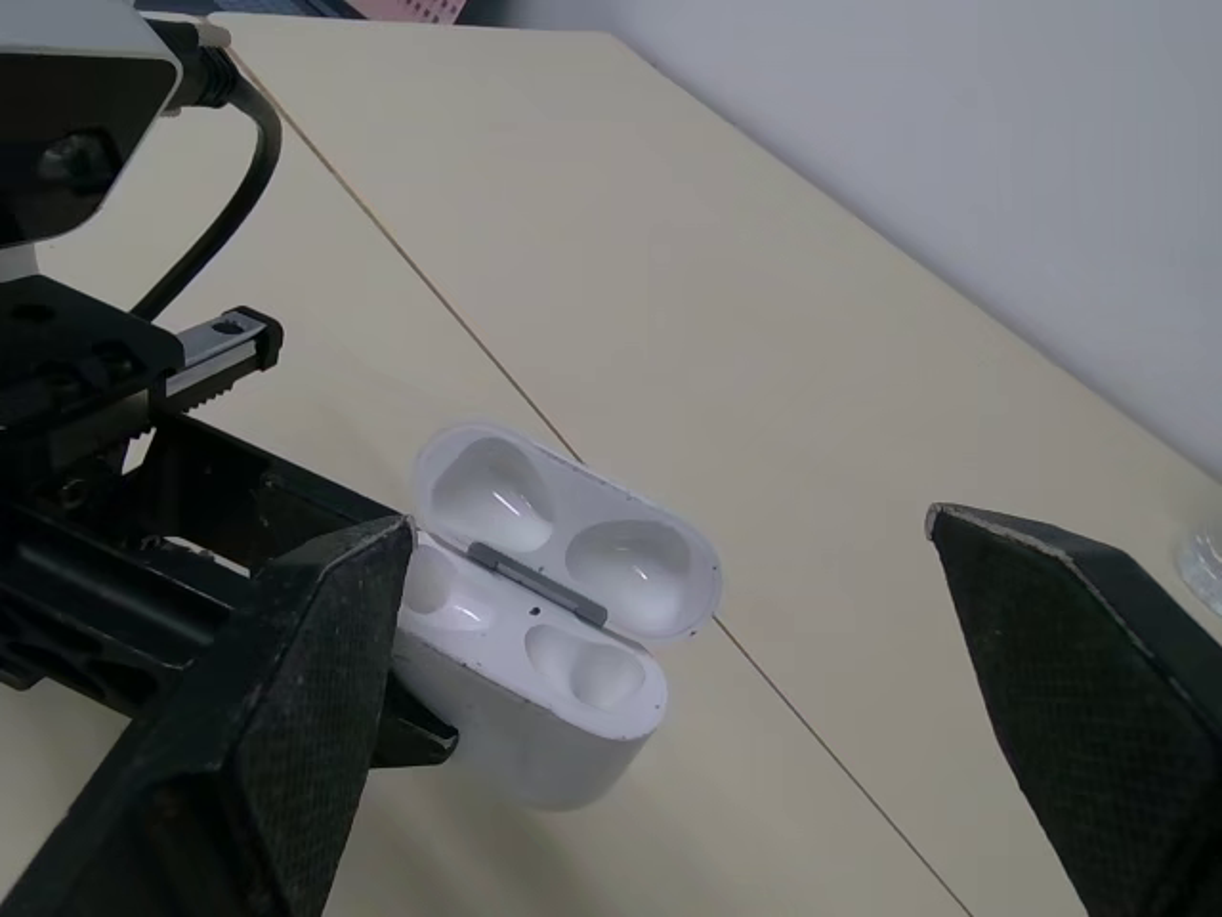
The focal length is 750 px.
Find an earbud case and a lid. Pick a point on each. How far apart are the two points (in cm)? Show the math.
Earbud case: at (548, 574), depth ≈ 12.2 cm
Lid: at (506, 501), depth ≈ 12.9 cm
Offset in the image plane ≈ 1.4 cm
Depth offset = 12.9 - 12.2 = 0.7 cm
Total distance = √(offset in the image plane² + depth offset²) = √(1.4² + 0.7²) = 1.6 cm
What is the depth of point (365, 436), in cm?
29.4
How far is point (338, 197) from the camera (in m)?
0.41
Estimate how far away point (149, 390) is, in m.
0.13
